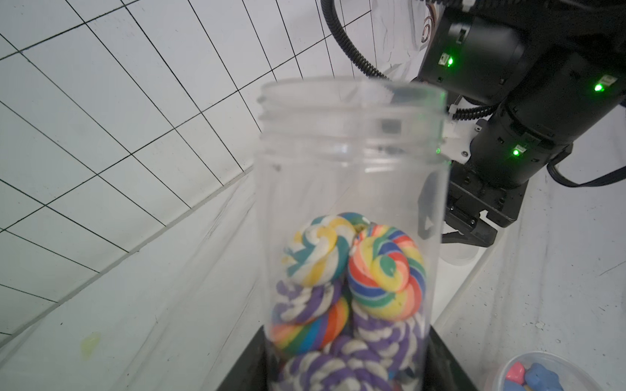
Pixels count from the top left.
Along the camera's viewing axis, pixel [597, 108] is 5.0 inches out.
Along the camera's viewing axis, pixel [292, 249] is 2.8 inches out.
Of pixel [470, 33] and pixel [472, 258], the lower depth value goes to pixel [470, 33].
By my estimate, pixel [236, 11] is 17.0 inches from the camera.
Pixel [584, 55] lies at roughly 4.7 inches from the camera.
Measured in 3D, the distance from pixel [597, 108] to pixel [584, 55] is 1.2 inches.
Going straight from pixel [236, 11] to pixel [472, 258] covers 20.0 inches.
The estimated distance from pixel [292, 249] to pixel [386, 320] is 1.2 inches.
